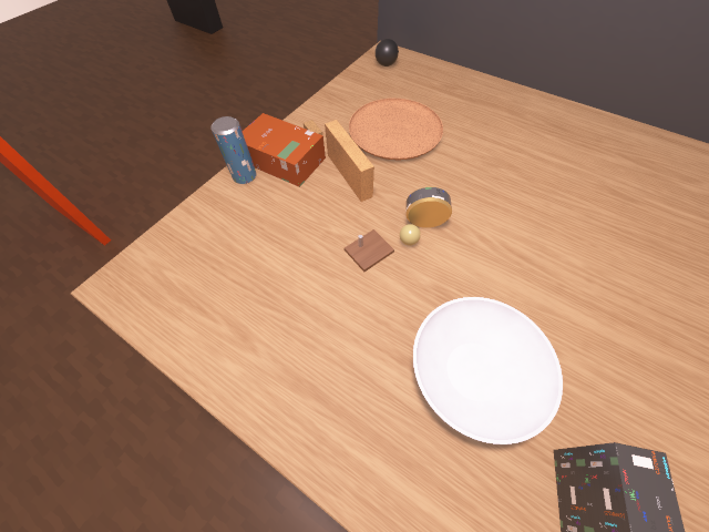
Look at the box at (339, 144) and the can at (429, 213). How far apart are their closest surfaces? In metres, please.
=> 0.080 m
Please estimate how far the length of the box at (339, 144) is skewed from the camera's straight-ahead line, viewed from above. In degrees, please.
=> 26°
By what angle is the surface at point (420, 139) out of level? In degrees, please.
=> 0°
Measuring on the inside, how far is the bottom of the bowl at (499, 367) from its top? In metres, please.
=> 0.048 m
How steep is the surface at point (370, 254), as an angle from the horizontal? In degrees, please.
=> 0°
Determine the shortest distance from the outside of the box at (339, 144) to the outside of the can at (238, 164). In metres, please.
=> 0.167 m
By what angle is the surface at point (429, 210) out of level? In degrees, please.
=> 90°
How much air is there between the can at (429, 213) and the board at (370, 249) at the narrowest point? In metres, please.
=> 0.060 m
